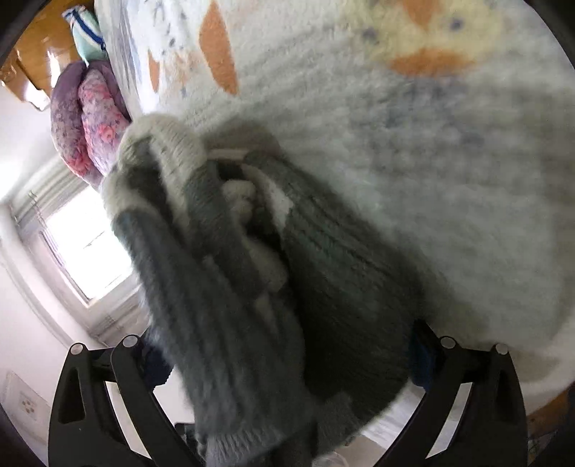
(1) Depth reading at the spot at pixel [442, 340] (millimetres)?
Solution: ~65 millimetres
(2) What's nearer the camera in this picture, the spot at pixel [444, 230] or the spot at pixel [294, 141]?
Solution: The spot at pixel [444, 230]
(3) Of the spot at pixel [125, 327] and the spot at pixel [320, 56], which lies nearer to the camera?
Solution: The spot at pixel [320, 56]
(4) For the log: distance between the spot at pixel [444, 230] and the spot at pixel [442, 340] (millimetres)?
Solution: ~47 millimetres
